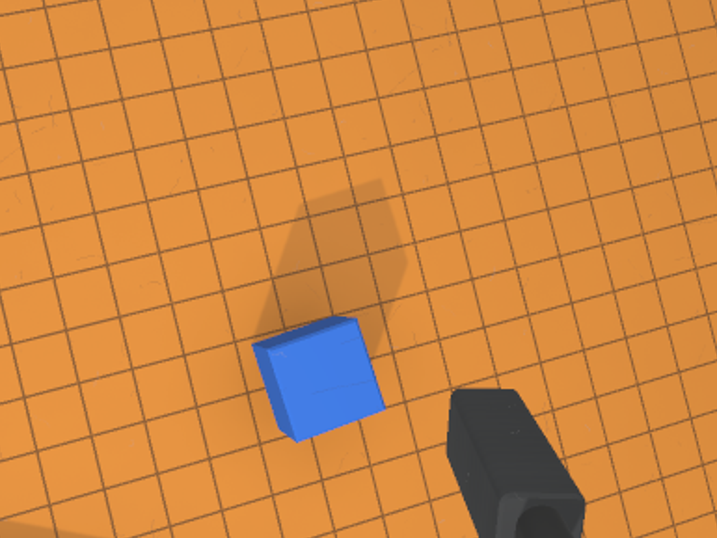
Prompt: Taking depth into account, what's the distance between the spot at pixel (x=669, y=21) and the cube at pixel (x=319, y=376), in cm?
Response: 23.0

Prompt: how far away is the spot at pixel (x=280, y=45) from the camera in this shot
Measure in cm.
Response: 34.8

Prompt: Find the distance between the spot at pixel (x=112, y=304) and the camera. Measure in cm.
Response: 32.6

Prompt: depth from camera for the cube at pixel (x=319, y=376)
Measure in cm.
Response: 31.2

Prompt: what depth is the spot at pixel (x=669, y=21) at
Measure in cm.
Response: 40.0

